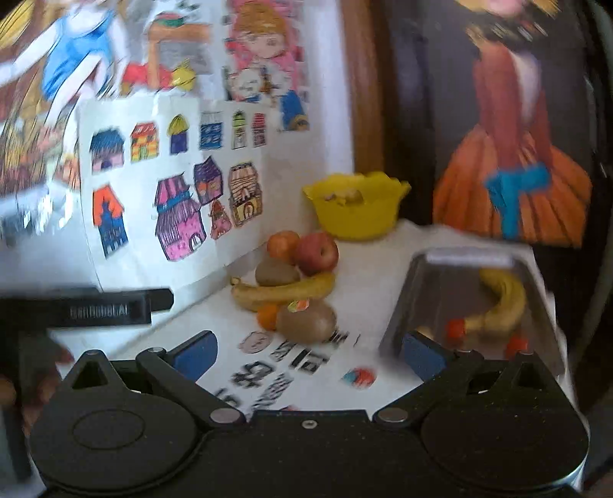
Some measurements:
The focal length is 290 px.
Q: Please report the distance between the lens and the point at x=525, y=102. (in metres)
A: 0.591 m.
Q: Is it the point at x=177, y=251 or the point at x=190, y=406 that's farther from the camera?
A: The point at x=177, y=251.
Q: Looking from the camera, how much further away is the point at x=438, y=44 than the point at x=426, y=312, in metres?
A: 0.273 m.
Q: Is the point at x=174, y=201 further back in the scene than the point at x=456, y=191? Return a boolean.
A: False
Q: What's the straight distance from the point at x=525, y=102 over to the point at x=190, y=406, in metres?
A: 1.034 m.
